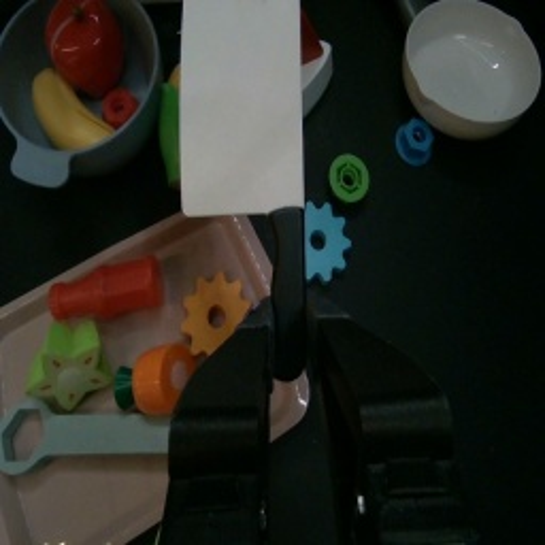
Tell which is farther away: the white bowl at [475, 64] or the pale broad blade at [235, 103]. white bowl
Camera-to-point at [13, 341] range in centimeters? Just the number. 25.9
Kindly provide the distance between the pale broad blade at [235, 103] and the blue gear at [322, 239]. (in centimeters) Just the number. 18.7
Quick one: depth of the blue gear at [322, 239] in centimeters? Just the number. 29.3
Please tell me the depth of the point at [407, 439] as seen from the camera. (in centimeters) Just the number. 7.1
